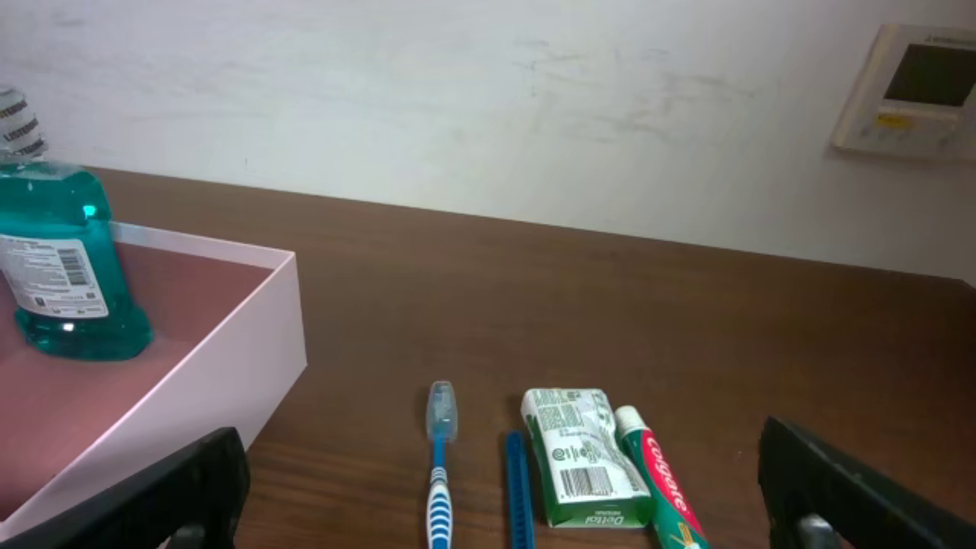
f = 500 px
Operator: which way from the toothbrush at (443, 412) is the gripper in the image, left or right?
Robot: Right
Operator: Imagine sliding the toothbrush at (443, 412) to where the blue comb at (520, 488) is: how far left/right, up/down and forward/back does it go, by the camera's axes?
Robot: Right 4.6cm, then down 3.4cm, then back 3.0cm
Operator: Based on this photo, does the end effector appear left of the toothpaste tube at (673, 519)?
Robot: Yes
